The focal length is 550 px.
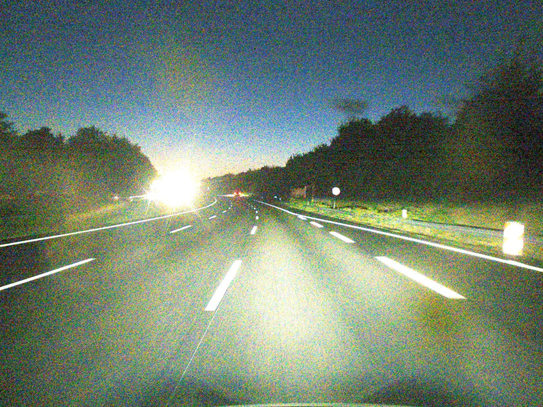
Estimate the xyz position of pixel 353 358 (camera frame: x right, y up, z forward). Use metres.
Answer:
(0.80, -1.43, 5.29)

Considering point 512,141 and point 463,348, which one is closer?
point 463,348

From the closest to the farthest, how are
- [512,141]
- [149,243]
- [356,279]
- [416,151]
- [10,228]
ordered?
1. [356,279]
2. [149,243]
3. [10,228]
4. [512,141]
5. [416,151]

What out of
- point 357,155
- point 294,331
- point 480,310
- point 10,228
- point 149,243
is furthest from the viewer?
point 357,155

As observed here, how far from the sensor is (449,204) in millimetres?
32762

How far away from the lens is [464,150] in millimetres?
28987

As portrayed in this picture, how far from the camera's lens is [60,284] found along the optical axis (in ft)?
32.2

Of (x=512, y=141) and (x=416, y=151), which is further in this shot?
(x=416, y=151)

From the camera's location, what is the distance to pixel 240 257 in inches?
571

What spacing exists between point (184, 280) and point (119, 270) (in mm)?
2344

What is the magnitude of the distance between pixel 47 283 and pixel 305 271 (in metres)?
5.06

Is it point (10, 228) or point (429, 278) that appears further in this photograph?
point (10, 228)

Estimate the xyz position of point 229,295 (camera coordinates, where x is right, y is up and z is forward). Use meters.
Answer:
(-0.68, -1.43, 9.00)

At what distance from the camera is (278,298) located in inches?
337

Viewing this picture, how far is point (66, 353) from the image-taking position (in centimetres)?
547

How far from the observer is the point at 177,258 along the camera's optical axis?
1404 cm

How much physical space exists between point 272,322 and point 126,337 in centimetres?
179

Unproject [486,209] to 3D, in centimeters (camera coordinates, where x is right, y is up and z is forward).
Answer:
(1100, -32, 2760)

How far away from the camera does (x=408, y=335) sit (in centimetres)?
613

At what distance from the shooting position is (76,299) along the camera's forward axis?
840cm

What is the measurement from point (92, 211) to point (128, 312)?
2645cm

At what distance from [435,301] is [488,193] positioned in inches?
914

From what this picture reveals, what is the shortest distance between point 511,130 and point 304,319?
21.8 meters
